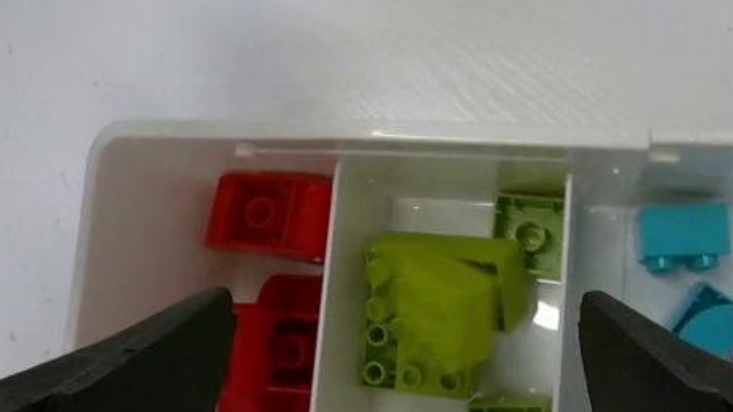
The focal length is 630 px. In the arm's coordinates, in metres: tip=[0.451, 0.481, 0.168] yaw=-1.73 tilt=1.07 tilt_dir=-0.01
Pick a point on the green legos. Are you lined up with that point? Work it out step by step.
Green legos: pixel (438, 308)
Where the gripper would land if it went straight down: (479, 316)
Offset right in the image ~ -0.012 m
Offset up in the image ~ 0.002 m
Image right, in the arm's axes = (cos(yaw), sin(yaw)) = (cos(-1.73), sin(-1.73)) = (-0.159, -0.987)
Image up, in the arm's axes = (-sin(yaw), cos(yaw)) = (0.987, -0.159)
Move = offset right * image right + offset up * image up = -0.012 * (-0.159, -0.987) + 0.002 * (0.987, -0.159) = (0.004, 0.012) m
Target = tip + move = (0.451, 0.481) + (0.004, 0.012) = (0.455, 0.493) m
Distance to move = sqrt(0.004**2 + 0.012**2) = 0.013 m
Lined up (within 0.02 m)? 0.013 < 0.02, so yes
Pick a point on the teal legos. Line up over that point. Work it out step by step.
Teal legos: pixel (684, 238)
Where the gripper would land if it went straight down: (479, 316)
Offset right in the image ~ 0.076 m
Offset up in the image ~ 0.028 m
Image right, in the arm's axes = (cos(yaw), sin(yaw)) = (cos(-1.73), sin(-1.73)) = (-0.159, -0.987)
Image up, in the arm's axes = (-sin(yaw), cos(yaw)) = (0.987, -0.159)
Move = offset right * image right + offset up * image up = 0.076 * (-0.159, -0.987) + 0.028 * (0.987, -0.159) = (0.016, -0.079) m
Target = tip + move = (0.451, 0.481) + (0.016, -0.079) = (0.467, 0.402) m
Distance to move = sqrt(0.016**2 + (-0.079)**2) = 0.081 m
Already lined up (within 0.02 m)? 0.081 >= 0.02, so no
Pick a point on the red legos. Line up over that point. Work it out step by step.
Red legos: pixel (267, 212)
Where the gripper would land if it went straight down: (479, 316)
Offset right in the image ~ -0.091 m
Offset up in the image ~ 0.044 m
Image right, in the arm's axes = (cos(yaw), sin(yaw)) = (cos(-1.73), sin(-1.73)) = (-0.159, -0.987)
Image up, in the arm's axes = (-sin(yaw), cos(yaw)) = (0.987, -0.159)
Move = offset right * image right + offset up * image up = -0.091 * (-0.159, -0.987) + 0.044 * (0.987, -0.159) = (0.058, 0.083) m
Target = tip + move = (0.451, 0.481) + (0.058, 0.083) = (0.509, 0.564) m
Distance to move = sqrt(0.058**2 + 0.083**2) = 0.101 m
Already lined up (within 0.02 m)? 0.101 >= 0.02, so no
